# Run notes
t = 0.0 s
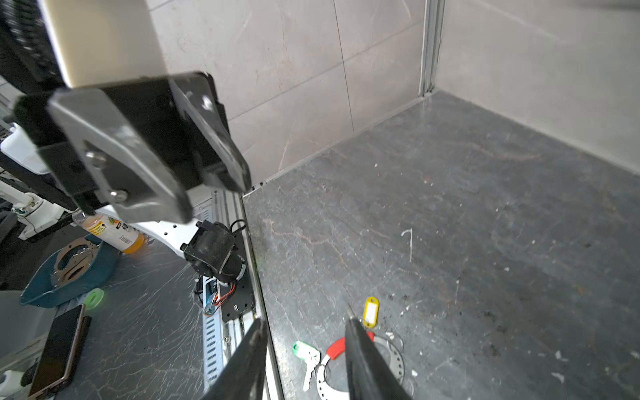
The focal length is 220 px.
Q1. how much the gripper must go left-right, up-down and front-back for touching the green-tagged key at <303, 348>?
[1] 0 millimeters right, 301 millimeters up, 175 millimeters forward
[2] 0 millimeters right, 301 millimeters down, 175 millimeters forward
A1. 2

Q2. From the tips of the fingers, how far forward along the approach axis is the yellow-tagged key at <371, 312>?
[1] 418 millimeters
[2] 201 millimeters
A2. 2

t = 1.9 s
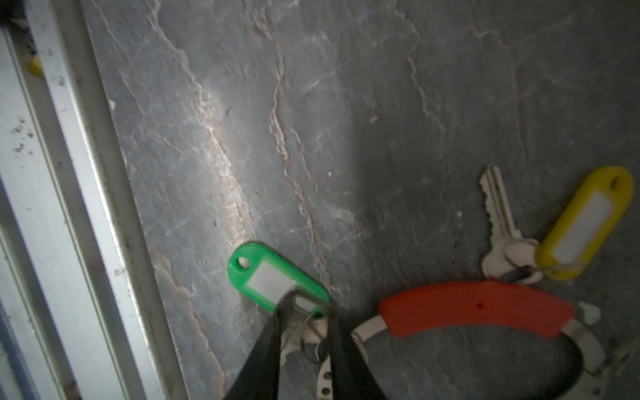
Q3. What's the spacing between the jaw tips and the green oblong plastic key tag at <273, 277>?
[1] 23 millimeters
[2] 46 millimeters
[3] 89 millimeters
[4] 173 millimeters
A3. 1

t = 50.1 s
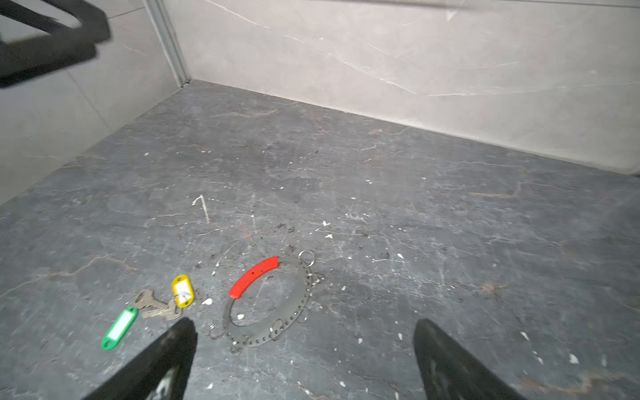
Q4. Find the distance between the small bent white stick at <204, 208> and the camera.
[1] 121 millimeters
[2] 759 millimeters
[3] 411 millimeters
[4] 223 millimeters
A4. 3

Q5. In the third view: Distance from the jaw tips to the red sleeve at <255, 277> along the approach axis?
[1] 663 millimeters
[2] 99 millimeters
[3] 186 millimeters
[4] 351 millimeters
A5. 3

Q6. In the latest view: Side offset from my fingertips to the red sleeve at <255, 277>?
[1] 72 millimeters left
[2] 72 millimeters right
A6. 1

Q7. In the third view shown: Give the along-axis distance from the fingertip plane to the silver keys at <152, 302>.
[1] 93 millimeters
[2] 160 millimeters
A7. 2

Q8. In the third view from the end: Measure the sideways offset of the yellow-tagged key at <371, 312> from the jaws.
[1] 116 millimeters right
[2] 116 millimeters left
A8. 1

